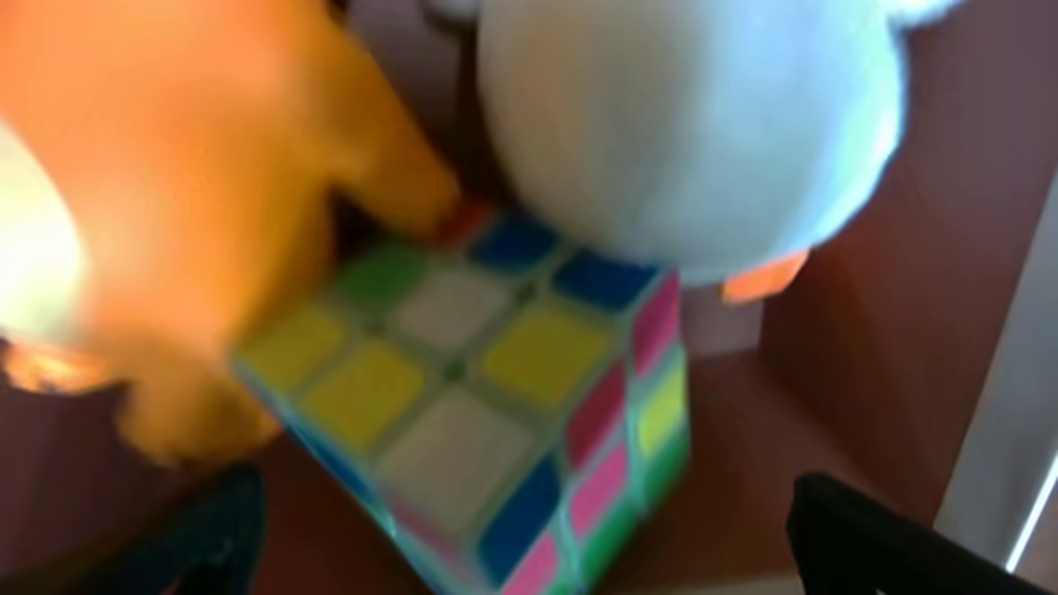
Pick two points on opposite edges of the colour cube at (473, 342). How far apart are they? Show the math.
Physical span ≈ 7.7 cm
Edges: (385, 243), (635, 523)
Span in pixels = √((635 - 385)² + (523 - 243)²) = 375 px
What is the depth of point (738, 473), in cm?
13.9
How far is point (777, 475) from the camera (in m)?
0.137
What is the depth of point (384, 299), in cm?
9.3
